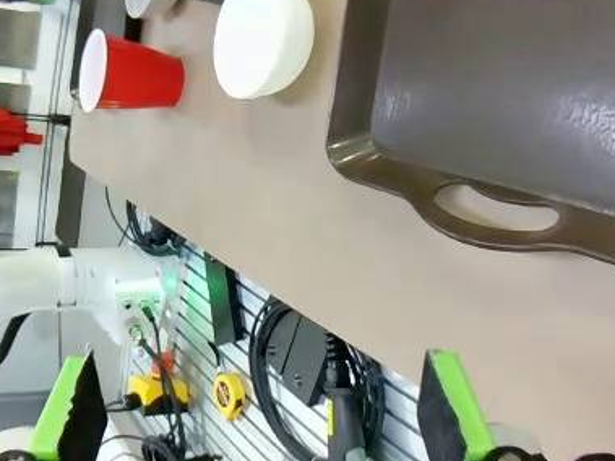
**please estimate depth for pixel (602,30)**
28 cm

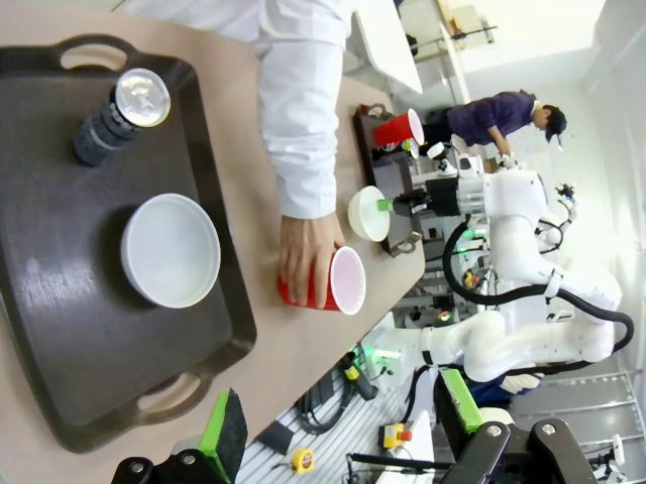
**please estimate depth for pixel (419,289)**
293 cm

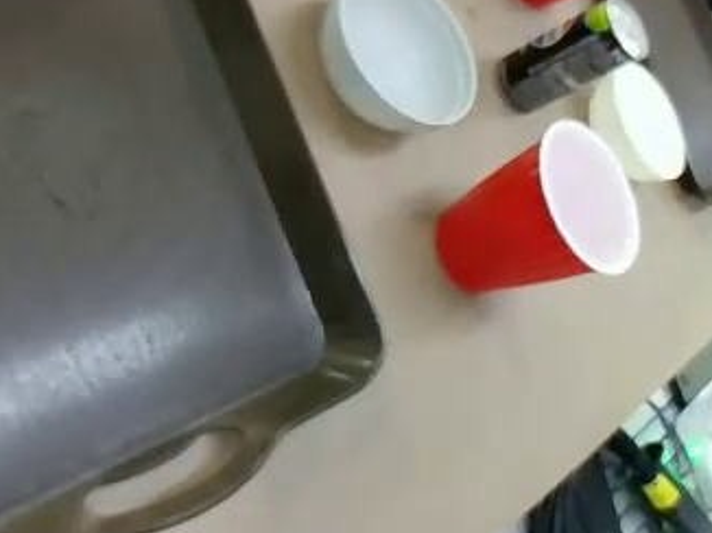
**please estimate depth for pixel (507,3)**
67 cm

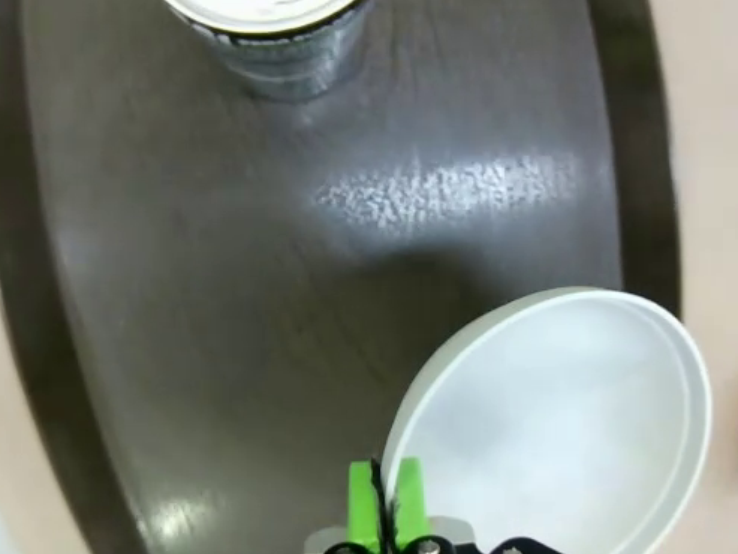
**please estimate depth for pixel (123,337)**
21 cm

